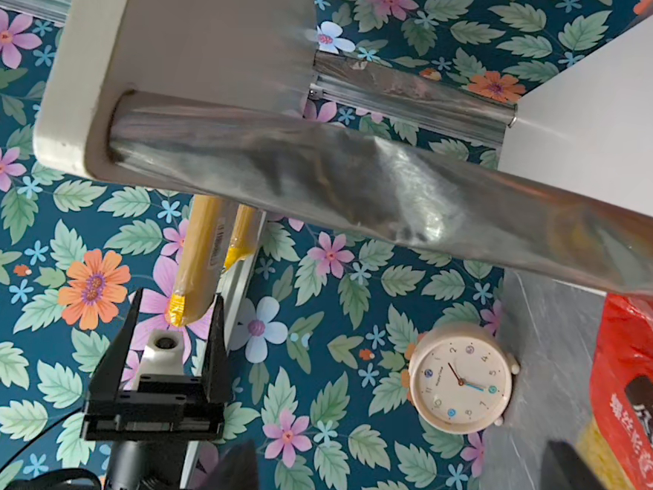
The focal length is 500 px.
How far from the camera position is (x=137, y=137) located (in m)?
0.165

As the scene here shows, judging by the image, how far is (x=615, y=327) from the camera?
0.277 m

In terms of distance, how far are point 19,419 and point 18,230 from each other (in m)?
0.243

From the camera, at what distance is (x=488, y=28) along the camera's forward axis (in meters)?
0.597

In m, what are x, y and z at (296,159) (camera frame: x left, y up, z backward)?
(0.009, 0.028, -0.168)

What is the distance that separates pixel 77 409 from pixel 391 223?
69.3 cm

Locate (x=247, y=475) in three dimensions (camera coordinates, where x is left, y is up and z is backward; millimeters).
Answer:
(13, -38, -97)

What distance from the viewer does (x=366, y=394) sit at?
2.525 feet

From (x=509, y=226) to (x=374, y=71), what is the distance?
0.492 m

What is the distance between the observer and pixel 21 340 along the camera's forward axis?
77.2cm

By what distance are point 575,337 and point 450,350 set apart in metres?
0.162

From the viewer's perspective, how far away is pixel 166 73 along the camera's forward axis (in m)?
0.182

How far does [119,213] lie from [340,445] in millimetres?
460

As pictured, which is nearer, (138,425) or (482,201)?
(482,201)

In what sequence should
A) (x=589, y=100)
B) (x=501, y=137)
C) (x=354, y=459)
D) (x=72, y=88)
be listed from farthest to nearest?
(x=501, y=137) > (x=354, y=459) > (x=589, y=100) > (x=72, y=88)

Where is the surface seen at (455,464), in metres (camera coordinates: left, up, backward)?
(-0.196, -0.296, -0.754)

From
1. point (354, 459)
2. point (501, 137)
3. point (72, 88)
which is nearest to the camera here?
point (72, 88)

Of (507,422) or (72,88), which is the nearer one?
(72,88)

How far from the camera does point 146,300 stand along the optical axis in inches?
30.80

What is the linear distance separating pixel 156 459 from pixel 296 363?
0.361 metres

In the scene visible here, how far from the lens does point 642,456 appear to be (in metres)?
0.260

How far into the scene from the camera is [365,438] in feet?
2.495

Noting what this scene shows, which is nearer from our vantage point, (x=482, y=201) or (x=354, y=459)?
(x=482, y=201)
